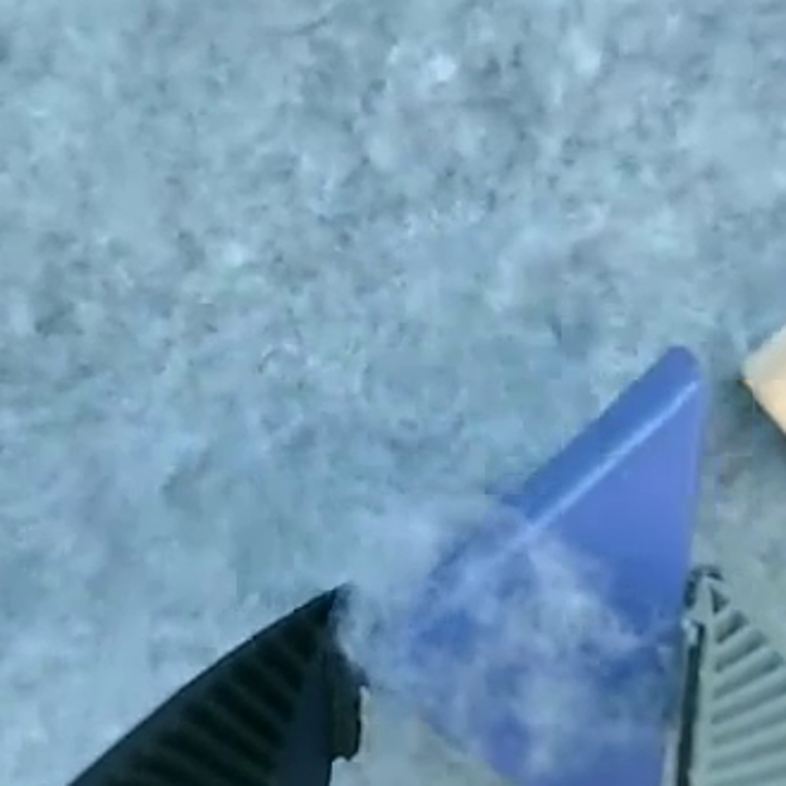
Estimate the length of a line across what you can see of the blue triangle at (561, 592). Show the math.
Real size ~ 2.7 cm
Opposite edges: (432, 576), (681, 608)
Size in the image = sqrt((681 - 432)**2 + (608 - 576)**2) = 251 px
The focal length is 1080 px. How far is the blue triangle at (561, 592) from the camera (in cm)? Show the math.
Distance from the camera = focal length * real size / size in the image = 1080 * 2.7 / 251 = 11.6 cm
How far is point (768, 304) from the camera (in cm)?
11.3
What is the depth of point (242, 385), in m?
0.12
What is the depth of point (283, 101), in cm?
10.1
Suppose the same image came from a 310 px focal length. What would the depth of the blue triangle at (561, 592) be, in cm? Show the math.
Distance from the camera = focal length * real size / size in the image = 310 * 2.7 / 251 = 3.3 cm
